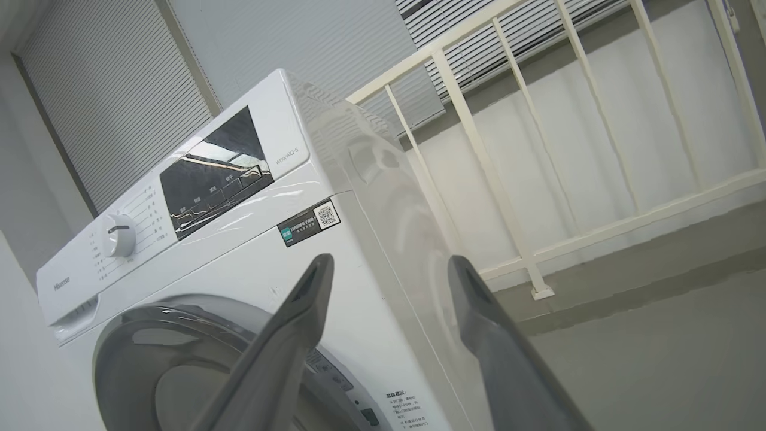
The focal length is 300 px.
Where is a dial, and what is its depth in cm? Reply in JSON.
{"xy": [118, 234], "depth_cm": 33.6}
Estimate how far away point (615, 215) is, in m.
0.987
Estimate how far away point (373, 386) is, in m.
0.279
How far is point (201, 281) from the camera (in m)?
0.320
